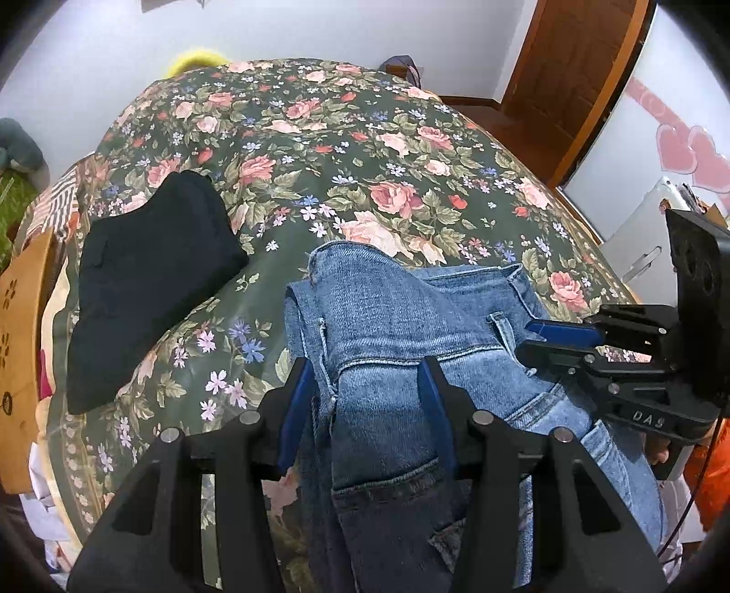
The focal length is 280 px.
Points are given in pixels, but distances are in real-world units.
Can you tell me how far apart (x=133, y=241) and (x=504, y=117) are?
2458 mm

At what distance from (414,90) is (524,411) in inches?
20.83

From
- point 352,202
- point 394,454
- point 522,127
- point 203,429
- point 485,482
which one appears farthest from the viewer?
point 522,127

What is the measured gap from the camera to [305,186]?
0.252 m

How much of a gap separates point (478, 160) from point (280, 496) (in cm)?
43.2

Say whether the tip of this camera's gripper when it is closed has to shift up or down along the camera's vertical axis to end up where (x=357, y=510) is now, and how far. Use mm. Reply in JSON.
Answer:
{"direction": "down", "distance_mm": 47}

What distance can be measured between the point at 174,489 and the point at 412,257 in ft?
0.718

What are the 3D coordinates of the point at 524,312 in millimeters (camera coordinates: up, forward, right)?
(-13, 188, 120)

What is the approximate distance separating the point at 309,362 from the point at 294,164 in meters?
0.237

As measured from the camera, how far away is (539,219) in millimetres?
304

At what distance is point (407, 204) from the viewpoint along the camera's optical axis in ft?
0.888

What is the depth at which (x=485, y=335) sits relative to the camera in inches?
5.44

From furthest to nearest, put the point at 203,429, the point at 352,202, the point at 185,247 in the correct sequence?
the point at 352,202
the point at 185,247
the point at 203,429

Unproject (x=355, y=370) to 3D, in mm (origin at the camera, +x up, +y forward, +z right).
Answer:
(-30, 110, -4)

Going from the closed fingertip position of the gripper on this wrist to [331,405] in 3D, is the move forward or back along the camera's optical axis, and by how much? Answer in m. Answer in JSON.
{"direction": "back", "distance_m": 0.023}

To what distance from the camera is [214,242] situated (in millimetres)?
191

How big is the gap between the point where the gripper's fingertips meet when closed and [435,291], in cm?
5.9

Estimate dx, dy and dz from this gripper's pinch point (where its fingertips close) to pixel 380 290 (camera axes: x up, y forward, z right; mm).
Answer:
(37, 6, 7)

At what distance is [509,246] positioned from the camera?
0.922ft

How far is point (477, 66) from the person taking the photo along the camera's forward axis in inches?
56.09

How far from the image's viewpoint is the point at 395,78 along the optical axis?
1.428ft

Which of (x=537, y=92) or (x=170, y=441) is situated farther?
(x=537, y=92)

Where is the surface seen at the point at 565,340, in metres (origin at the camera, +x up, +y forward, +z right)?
(-0.030, 0.154, 0.136)

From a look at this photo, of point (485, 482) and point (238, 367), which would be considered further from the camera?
point (238, 367)

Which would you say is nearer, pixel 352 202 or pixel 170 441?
pixel 170 441

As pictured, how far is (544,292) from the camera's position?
0.850 ft

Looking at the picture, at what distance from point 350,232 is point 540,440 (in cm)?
19.3
